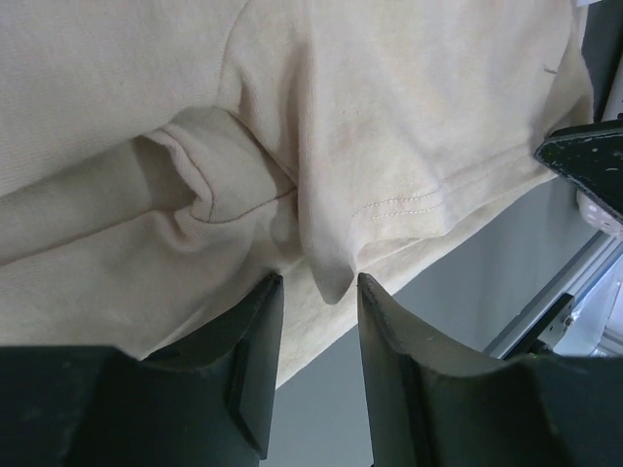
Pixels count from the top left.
The forward distance from the fingertips along the gripper's axis to the tan cloth seen at (390,117) is 44 mm.
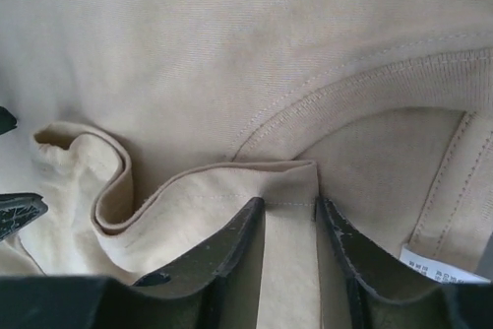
The forward distance from the fingertips along the gripper's axis to the ribbed collar seen at (416,77) is 13 mm.
